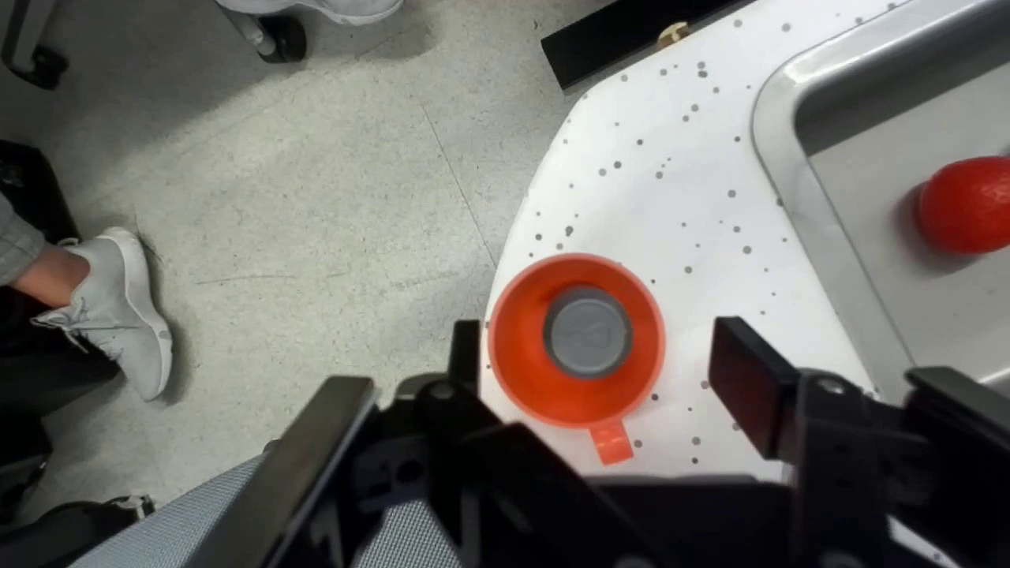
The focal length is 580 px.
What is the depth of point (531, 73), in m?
0.75
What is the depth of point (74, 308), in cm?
72.9
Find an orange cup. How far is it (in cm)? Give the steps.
Location: (514, 348)
Endpoints: (537, 419), (632, 274)
Apparent size = sqrt((632 - 537)**2 + (419 - 274)**2) = 173 px
Real size ~ 5.5 cm
Depth = focal length * real size / apparent size = 580 * 5.5 / 173 = 18.4 cm
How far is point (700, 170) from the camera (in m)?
0.22
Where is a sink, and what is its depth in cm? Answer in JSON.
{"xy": [821, 229], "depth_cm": 20.6}
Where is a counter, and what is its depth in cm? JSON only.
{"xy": [671, 198], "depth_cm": 21.8}
